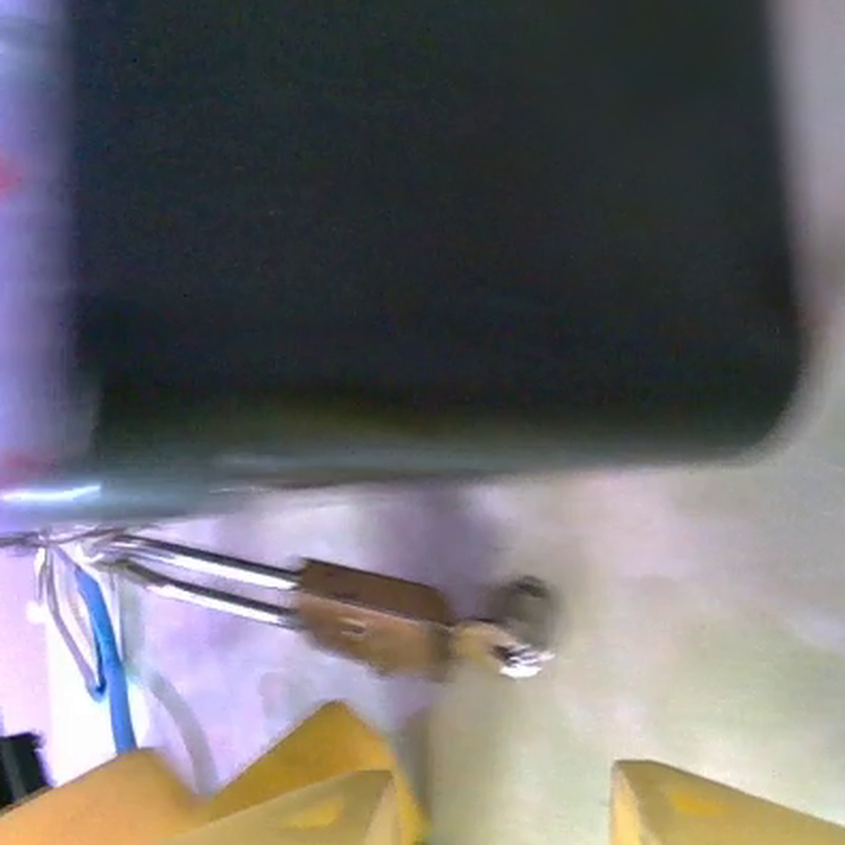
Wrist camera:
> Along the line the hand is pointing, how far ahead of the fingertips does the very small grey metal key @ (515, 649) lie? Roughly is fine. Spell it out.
two inches
